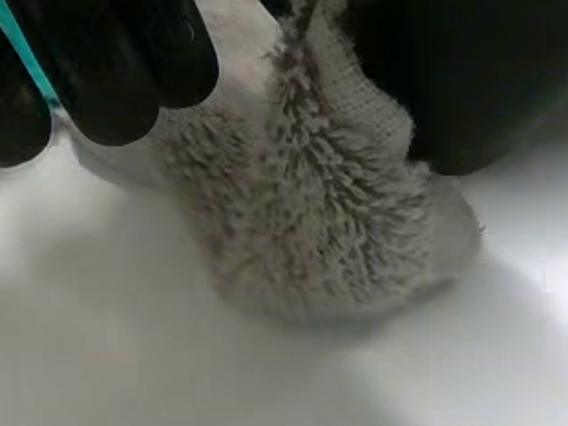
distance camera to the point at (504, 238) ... 134 millimetres
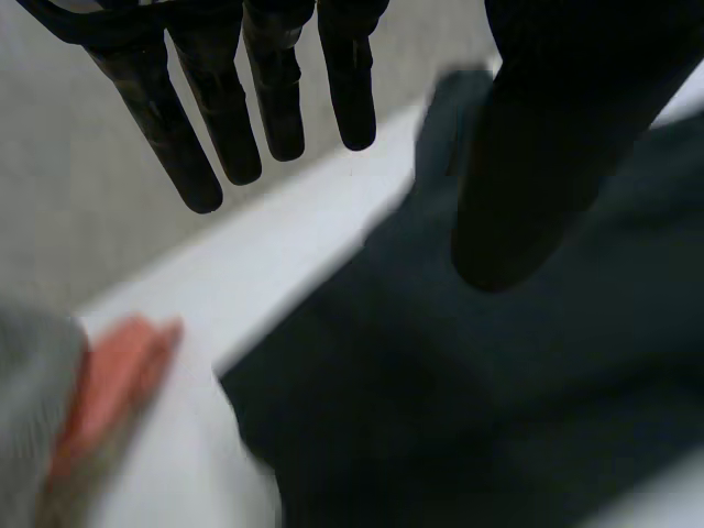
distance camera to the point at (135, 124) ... 600 millimetres
